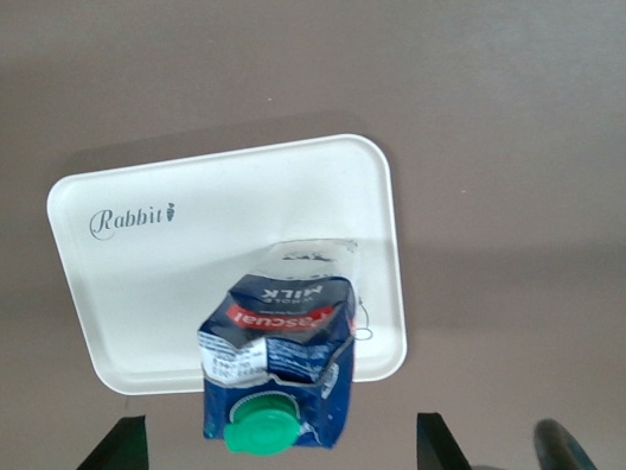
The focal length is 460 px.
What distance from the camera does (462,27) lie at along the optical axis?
1.134ft

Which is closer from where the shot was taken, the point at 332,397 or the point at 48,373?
the point at 332,397

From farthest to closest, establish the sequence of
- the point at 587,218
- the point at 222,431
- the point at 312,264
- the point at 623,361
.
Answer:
the point at 623,361, the point at 587,218, the point at 312,264, the point at 222,431

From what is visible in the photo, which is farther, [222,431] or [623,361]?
[623,361]

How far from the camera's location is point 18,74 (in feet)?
1.296

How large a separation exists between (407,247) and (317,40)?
18.0 cm

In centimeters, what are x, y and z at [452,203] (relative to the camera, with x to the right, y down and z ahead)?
(11.4, -2.5, 37.6)

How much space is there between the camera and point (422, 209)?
1.249 ft

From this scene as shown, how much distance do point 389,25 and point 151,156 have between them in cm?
22.2

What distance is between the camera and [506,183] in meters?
0.368

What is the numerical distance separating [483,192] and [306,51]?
179mm

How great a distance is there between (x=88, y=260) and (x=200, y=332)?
0.885ft

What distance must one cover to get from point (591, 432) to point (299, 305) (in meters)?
0.340

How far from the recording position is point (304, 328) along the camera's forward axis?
0.218m

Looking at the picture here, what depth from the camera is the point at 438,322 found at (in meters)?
0.402

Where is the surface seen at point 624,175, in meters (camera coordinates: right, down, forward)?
(0.241, -0.046, 0.355)

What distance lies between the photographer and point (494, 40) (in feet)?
1.131

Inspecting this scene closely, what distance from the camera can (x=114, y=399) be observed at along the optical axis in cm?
46.3

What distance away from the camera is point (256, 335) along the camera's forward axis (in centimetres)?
21.1

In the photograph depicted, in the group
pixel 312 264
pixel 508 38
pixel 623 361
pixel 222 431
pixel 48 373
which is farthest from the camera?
pixel 48 373

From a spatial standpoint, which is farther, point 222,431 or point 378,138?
point 378,138

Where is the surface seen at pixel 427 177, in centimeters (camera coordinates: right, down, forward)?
(9.3, -4.6, 37.4)

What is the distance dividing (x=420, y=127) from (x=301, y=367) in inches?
9.27
